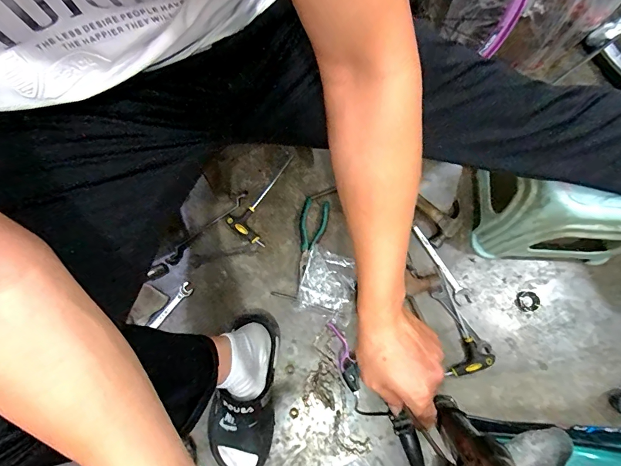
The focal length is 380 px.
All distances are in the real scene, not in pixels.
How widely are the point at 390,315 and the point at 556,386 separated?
1.878 ft

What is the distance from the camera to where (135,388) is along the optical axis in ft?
1.018

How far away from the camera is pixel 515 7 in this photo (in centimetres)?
61.4

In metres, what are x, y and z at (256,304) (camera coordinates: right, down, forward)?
(-0.109, 0.146, 0.765)

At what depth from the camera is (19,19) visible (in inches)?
9.90

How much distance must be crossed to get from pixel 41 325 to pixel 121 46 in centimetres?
22.0

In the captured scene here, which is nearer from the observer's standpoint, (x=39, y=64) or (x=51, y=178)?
(x=39, y=64)

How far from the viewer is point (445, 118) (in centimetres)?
49.8

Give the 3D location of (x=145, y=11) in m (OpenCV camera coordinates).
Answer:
(-0.122, -0.164, 0.279)

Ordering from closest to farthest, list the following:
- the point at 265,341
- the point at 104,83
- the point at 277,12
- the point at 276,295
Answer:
the point at 104,83 < the point at 277,12 < the point at 265,341 < the point at 276,295

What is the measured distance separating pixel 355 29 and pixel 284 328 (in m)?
0.600

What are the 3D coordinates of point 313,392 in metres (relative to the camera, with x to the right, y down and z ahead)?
(0.006, 0.307, 0.728)

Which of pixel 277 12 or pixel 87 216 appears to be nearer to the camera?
pixel 87 216

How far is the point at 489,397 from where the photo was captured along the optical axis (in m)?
0.717

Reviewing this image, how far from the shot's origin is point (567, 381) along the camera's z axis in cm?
73.5

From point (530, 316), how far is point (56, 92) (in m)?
0.840

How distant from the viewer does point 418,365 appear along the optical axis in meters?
0.376

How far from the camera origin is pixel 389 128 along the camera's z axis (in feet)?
1.029

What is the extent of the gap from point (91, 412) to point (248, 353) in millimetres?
362

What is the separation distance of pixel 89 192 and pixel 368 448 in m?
0.641

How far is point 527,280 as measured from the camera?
2.548 ft

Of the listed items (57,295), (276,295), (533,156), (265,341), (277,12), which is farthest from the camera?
(276,295)

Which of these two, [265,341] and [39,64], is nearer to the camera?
[39,64]
